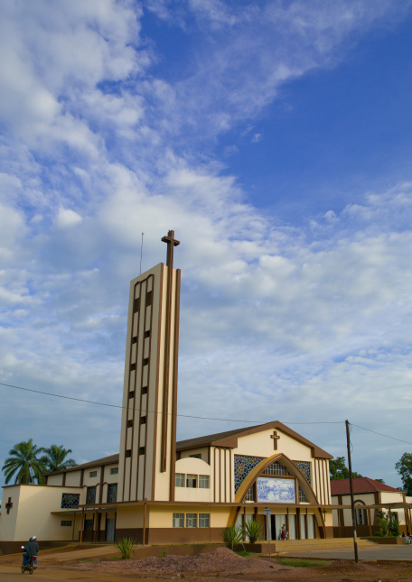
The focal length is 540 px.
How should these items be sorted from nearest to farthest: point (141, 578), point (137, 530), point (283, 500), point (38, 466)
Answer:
point (141, 578) < point (137, 530) < point (283, 500) < point (38, 466)

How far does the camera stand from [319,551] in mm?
36905

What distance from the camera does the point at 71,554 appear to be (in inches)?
1335

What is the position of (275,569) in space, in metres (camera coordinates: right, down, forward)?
(3.00, 12.15, 23.36)

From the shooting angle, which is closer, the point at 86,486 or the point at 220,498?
the point at 220,498

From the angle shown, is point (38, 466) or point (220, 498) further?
point (38, 466)

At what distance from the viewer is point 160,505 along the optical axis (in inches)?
1445

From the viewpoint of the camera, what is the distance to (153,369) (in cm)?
3892

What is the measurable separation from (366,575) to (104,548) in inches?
776

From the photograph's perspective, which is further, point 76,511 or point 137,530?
point 76,511

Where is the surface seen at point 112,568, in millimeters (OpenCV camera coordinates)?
(-4462, 13257, 25700)

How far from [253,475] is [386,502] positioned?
64.3ft

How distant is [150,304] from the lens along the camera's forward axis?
4180 centimetres

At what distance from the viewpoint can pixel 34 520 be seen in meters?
44.9

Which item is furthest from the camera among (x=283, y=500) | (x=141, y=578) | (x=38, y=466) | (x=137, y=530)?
(x=38, y=466)

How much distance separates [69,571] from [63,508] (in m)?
23.9

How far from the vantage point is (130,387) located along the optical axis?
41293mm

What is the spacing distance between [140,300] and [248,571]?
24.3 m

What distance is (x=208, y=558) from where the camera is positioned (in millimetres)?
24948

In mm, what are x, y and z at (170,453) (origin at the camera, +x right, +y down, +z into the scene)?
(-2466, 11269, 37251)

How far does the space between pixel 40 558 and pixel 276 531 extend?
19191 mm

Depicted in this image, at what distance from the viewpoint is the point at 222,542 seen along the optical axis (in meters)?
37.7

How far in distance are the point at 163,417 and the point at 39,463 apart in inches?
1373
